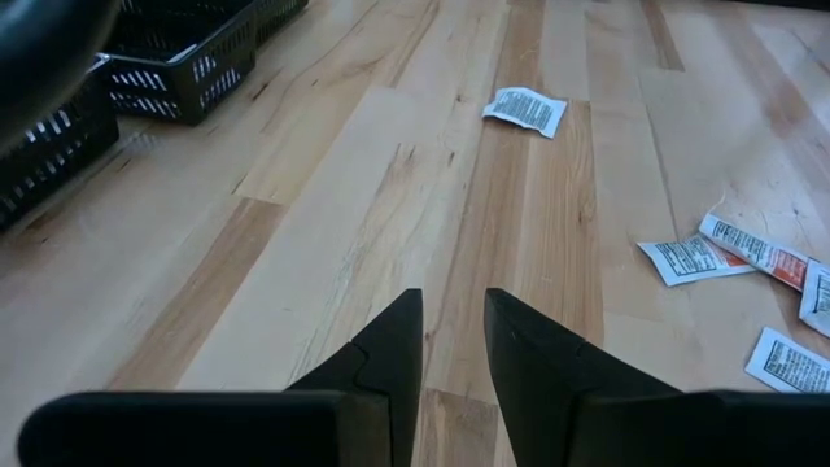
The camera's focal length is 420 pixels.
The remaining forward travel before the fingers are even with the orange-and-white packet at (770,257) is 11 cm.
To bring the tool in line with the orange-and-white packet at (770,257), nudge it right.
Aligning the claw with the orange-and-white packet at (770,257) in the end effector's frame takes 18 cm to the right and 3 cm down.
